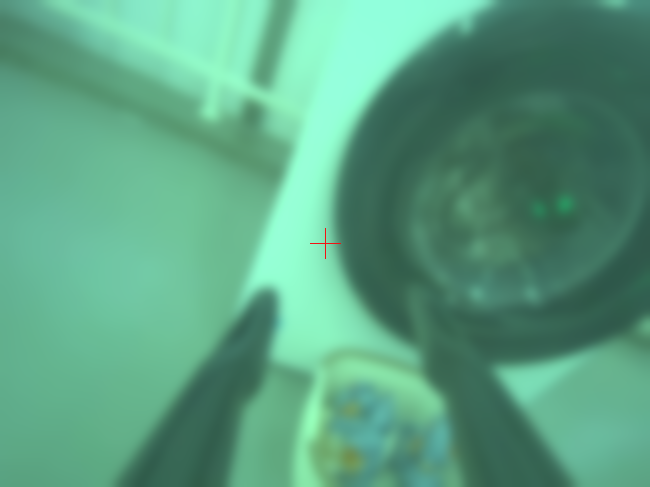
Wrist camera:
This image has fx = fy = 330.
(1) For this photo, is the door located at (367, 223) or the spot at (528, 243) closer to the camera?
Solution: the door located at (367, 223)
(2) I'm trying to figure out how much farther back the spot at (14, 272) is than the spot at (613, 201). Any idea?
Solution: 15.4 centimetres
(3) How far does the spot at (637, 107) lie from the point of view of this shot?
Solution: 32.0 centimetres
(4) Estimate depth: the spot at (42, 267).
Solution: 58.9 centimetres
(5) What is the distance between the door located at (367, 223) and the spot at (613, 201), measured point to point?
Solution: 33.0 centimetres
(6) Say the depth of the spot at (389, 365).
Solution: 57.5 centimetres
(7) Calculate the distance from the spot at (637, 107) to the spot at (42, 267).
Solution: 87.0 centimetres
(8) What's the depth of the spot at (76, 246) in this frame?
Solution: 65.2 centimetres
